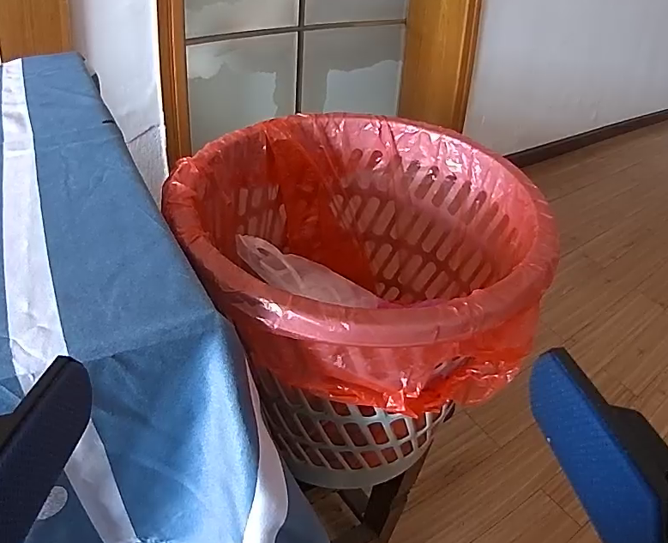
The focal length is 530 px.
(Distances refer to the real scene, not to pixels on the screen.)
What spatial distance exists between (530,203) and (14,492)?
0.375m

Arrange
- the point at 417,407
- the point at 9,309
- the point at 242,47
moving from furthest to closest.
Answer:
the point at 242,47 → the point at 417,407 → the point at 9,309

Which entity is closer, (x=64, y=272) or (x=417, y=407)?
(x=64, y=272)

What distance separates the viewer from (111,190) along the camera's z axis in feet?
1.105

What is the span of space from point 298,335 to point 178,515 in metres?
0.176

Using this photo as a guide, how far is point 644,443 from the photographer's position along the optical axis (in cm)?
7.6

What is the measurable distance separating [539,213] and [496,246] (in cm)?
7.3

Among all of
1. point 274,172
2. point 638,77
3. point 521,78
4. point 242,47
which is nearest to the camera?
point 274,172

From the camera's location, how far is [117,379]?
0.240m

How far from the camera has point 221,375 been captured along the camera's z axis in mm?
265

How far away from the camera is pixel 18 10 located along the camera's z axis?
2.688 feet

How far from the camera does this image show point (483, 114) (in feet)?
5.886

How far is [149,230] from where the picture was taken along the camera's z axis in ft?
0.998

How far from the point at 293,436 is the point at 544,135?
6.701 ft

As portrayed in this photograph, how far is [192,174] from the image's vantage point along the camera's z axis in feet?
1.214

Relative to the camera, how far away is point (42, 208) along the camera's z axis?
313 millimetres

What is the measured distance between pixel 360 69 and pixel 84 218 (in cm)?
160.1

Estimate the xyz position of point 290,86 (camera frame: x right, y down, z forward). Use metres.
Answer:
(-0.140, -0.596, 1.634)

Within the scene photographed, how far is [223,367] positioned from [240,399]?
0.022 metres

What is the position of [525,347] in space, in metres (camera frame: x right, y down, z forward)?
(0.126, 0.053, 0.334)

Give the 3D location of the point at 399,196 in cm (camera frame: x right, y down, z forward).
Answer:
(6.3, -7.2, 50.7)

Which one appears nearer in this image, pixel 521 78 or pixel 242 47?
pixel 242 47

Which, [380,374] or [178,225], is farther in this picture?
[178,225]
